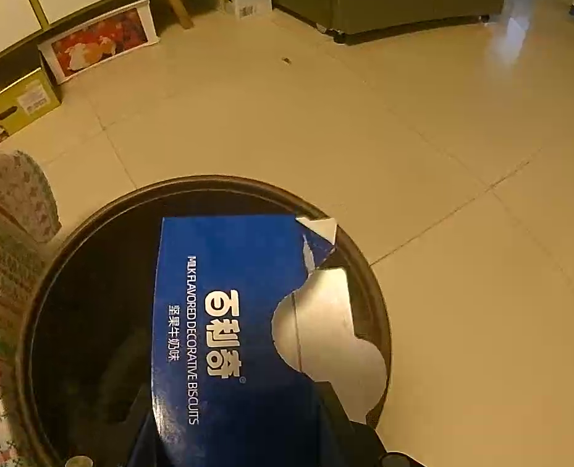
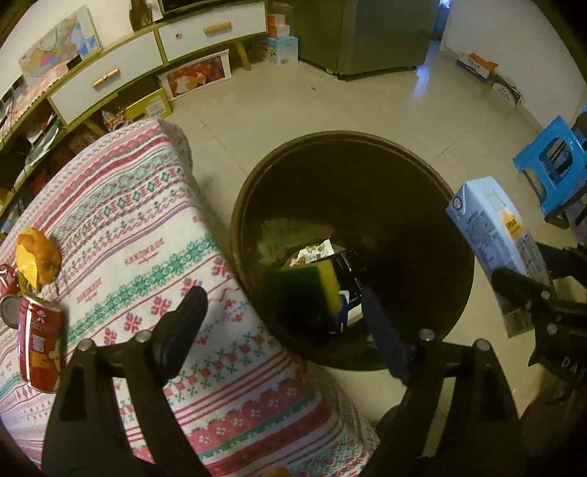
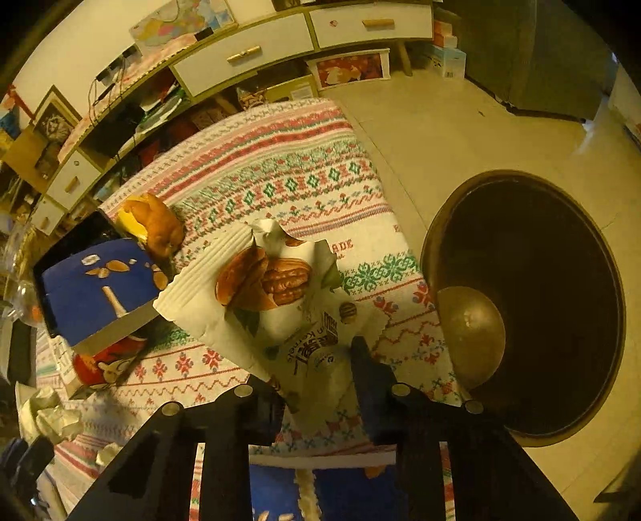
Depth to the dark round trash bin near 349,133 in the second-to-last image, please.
~23.4cm.
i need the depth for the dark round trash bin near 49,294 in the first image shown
~24.0cm.
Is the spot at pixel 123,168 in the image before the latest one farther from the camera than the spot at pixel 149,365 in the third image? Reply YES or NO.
YES.
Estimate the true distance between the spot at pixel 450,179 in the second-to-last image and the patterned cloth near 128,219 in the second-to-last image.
~85.7cm.
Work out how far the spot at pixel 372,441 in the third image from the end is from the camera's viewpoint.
~8.3cm.
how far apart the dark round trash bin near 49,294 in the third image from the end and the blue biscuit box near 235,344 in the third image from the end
~20.5cm.
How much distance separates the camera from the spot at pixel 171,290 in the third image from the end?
~11.6cm.
